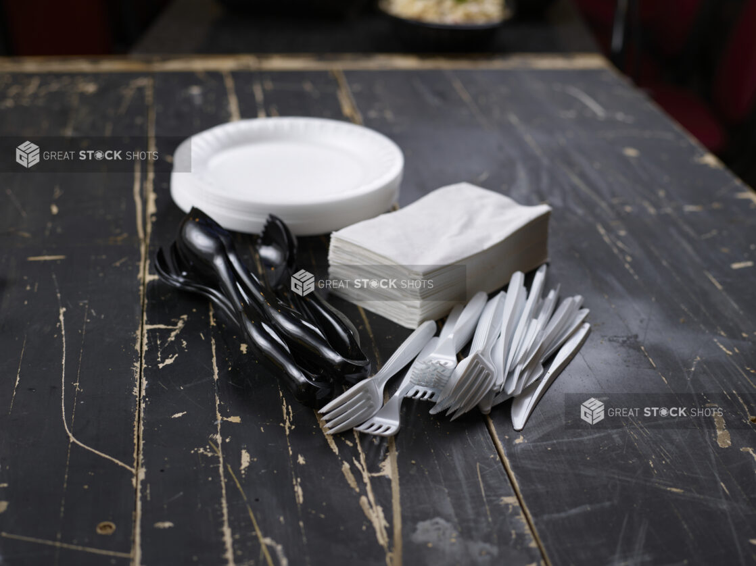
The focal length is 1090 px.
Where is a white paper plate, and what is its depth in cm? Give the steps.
Position in the image: (287, 174)
Edges: (171, 174), (402, 169)
Size in the image = √((402 − 171)² + (174 − 169)²) = 231 px
Actual size ≈ 24.4 cm
Depth = focal length × actual size / size in the image = 1090 × 24.4 / 231 = 115.1 cm
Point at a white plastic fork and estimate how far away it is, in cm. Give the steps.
Position in the image: (372, 386)
Edges: (327, 431), (435, 323)
Size in the image = √((435 − 327)² + (431 − 323)²) = 153 px
Actual size ≈ 11.5 cm
Depth = focal length × actual size / size in the image = 1090 × 11.5 / 153 = 81.9 cm
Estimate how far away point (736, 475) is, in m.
0.818
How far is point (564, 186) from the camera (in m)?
1.258
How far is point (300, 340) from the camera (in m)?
0.858
